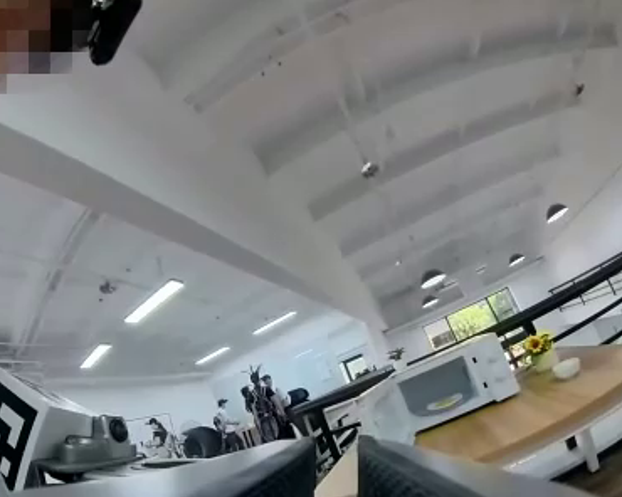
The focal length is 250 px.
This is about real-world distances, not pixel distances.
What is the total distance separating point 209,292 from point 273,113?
10.056ft

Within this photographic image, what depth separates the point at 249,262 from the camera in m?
2.040

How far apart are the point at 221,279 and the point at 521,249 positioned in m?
6.814

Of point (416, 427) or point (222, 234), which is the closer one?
point (416, 427)

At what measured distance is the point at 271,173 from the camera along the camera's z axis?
3094 millimetres

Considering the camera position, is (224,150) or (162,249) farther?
(162,249)

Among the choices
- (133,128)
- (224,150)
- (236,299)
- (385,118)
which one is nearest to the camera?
(133,128)

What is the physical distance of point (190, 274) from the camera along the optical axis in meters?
3.860

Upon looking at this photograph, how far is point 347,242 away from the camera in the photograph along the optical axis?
16.346ft

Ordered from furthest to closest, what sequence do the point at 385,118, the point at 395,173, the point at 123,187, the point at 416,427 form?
1. the point at 395,173
2. the point at 385,118
3. the point at 123,187
4. the point at 416,427

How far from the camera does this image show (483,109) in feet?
10.745

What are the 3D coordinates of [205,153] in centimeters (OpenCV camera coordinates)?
(-81.0, -75.6, 195.6)

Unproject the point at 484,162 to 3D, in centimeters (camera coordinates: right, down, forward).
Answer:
(310.8, -175.9, 412.0)

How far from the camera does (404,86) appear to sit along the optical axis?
2701mm

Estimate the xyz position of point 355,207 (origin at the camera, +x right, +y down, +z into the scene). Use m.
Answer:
(0.734, -0.705, 4.292)

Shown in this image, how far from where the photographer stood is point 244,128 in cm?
263.8

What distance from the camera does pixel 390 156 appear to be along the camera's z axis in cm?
373.7

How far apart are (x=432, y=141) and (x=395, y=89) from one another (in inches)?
53.09

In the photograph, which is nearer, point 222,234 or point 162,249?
point 222,234

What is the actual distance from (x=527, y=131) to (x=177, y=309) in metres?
7.018

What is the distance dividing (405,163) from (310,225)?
178.4 centimetres

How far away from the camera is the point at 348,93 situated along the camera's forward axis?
264.2 centimetres

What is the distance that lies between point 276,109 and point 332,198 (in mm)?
1727
